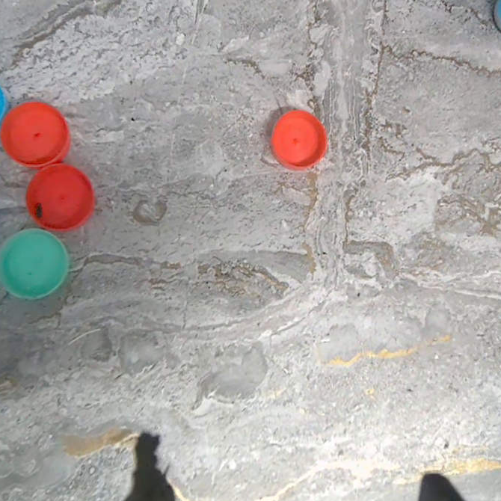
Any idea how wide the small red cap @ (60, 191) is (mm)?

27 millimeters.

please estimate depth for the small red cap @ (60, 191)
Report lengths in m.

0.21 meters.

